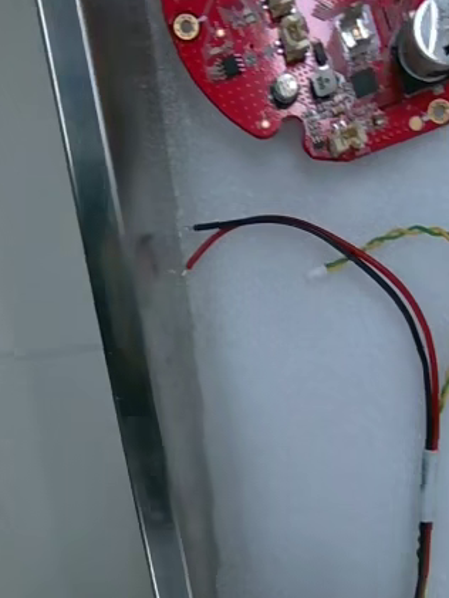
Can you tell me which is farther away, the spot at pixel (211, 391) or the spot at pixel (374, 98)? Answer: the spot at pixel (211, 391)
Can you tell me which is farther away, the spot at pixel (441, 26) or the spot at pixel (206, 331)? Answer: the spot at pixel (206, 331)
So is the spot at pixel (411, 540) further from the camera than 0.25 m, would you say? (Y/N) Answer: N
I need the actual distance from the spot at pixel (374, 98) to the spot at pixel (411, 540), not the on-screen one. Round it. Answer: 0.13 m
